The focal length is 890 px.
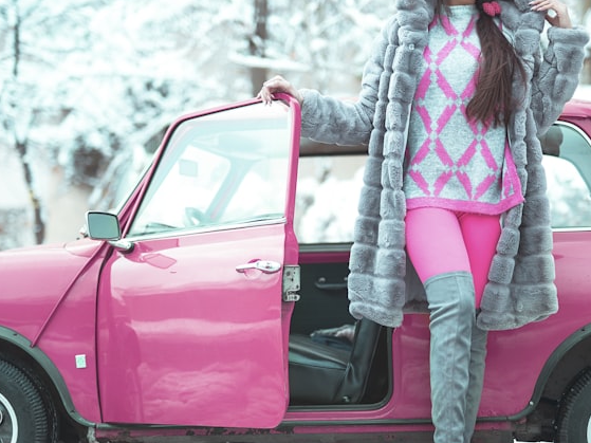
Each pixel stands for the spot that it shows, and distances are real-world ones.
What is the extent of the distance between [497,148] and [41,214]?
28.2 ft

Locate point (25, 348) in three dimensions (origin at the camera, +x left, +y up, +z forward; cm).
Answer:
(112, -53, 377)

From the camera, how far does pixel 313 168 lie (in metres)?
11.3

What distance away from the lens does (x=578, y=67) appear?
337cm

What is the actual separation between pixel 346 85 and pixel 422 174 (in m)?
14.3

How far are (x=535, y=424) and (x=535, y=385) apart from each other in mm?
241

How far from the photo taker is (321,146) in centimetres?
428

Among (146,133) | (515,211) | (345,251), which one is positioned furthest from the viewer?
(146,133)

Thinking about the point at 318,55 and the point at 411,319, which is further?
the point at 318,55

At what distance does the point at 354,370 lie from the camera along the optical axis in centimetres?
384

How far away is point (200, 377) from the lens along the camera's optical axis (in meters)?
3.59

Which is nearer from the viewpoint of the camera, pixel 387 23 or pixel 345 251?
pixel 387 23

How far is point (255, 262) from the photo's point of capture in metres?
3.51

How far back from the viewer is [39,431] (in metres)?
3.83

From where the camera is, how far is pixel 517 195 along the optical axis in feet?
10.8

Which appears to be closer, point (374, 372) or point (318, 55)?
point (374, 372)

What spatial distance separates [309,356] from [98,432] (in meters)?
0.94

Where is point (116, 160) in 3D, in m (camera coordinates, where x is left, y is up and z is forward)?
(2.53, 0.87, 12.71)

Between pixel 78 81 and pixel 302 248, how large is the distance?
319 inches

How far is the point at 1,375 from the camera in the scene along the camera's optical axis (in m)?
3.81

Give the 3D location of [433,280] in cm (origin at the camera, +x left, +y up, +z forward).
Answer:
(-51, -22, 328)

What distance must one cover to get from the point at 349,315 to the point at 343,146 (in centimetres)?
87

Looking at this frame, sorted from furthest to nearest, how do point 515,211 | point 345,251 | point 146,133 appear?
point 146,133, point 345,251, point 515,211
